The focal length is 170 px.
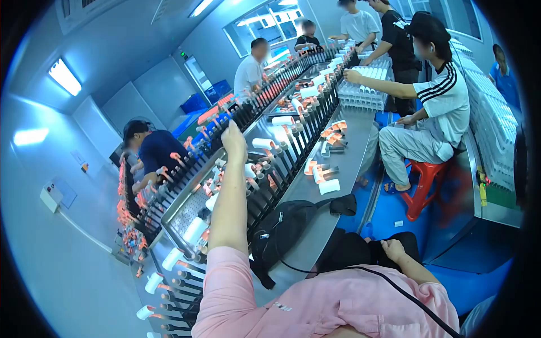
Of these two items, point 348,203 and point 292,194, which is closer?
point 348,203

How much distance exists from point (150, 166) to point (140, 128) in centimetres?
81.8

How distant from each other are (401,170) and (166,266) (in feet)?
4.34

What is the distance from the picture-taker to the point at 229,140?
1.422 ft

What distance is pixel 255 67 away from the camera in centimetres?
161.4

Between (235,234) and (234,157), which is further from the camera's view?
(234,157)

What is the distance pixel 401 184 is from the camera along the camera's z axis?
973mm

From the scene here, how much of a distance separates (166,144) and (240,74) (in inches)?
43.22

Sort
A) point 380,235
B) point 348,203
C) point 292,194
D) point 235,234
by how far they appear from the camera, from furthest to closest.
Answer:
point 380,235
point 292,194
point 348,203
point 235,234

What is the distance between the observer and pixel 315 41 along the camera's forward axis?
1874mm

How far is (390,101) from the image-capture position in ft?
4.96

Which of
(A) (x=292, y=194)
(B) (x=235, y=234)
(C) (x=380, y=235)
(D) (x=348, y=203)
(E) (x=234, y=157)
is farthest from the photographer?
(C) (x=380, y=235)

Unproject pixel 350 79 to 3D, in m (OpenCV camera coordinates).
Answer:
(0.441, -0.482, 0.784)

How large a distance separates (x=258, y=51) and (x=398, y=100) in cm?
150.3

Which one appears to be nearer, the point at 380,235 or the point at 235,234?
the point at 235,234

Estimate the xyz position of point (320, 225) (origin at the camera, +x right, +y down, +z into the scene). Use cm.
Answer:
(17.1, 19.0, 55.0)

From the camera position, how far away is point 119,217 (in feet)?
2.38

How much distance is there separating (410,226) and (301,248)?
104.7cm

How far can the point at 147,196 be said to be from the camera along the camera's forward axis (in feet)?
4.03

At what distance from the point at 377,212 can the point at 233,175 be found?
128.6cm

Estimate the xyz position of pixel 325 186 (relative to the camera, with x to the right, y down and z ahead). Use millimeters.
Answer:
(201, 65, 616)

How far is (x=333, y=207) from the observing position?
0.55 metres

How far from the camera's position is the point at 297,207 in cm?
56.3
